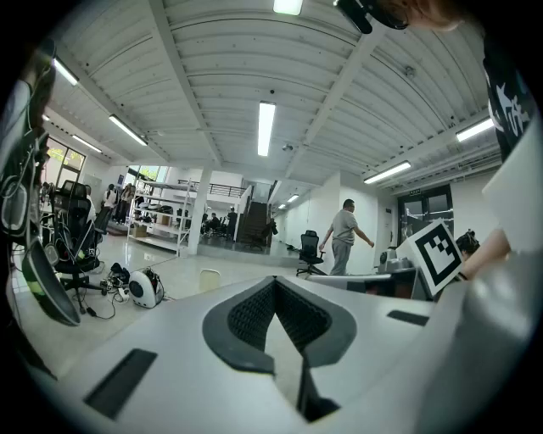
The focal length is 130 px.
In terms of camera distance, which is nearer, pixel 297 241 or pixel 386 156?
pixel 386 156

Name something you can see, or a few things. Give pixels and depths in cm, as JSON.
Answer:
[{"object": "long ceiling light", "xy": [265, 129], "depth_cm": 165.0}]

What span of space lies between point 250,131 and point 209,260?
10.127 feet

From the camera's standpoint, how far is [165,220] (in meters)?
5.201

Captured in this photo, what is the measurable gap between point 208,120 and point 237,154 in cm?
123.3

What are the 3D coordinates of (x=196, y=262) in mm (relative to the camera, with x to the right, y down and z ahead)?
(-1750, 1077, 2619)

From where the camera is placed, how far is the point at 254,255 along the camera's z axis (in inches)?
135.13

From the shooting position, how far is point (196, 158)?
132.97 inches

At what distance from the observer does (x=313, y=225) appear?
412.4cm

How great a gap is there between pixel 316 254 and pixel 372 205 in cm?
206.7

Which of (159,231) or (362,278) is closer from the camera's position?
(362,278)

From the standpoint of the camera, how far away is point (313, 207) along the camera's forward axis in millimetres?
4313

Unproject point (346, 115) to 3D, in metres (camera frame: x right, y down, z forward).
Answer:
(1.132, -1.532, 1.491)

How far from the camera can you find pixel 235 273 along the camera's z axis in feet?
8.178

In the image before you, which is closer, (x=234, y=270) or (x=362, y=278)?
(x=362, y=278)

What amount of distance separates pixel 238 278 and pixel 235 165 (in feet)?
9.872

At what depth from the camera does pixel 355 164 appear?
8.752 ft

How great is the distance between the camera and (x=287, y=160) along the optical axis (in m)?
3.117
